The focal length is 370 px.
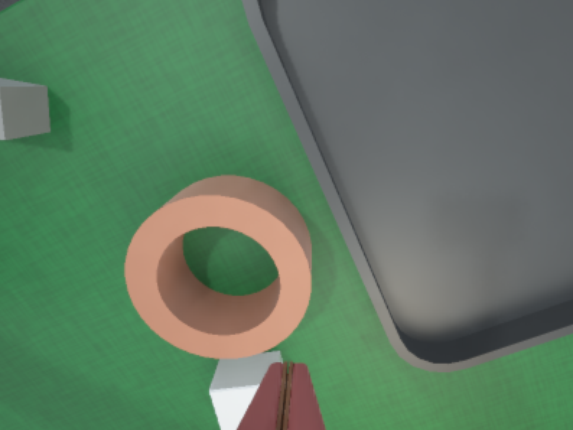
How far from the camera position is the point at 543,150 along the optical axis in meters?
0.234

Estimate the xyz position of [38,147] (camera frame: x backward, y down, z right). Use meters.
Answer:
(-0.262, -0.044, -0.164)

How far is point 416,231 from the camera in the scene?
0.850 feet

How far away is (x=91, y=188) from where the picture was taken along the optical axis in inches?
10.60

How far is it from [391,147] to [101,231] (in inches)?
8.40

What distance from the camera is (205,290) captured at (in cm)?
28.4

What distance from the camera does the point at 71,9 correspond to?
232 millimetres

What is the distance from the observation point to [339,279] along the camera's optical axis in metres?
0.279

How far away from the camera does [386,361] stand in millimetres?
302

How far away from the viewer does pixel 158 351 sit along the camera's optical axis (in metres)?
0.313

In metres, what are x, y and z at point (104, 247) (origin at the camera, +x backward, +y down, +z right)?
(-0.284, 0.024, -0.132)
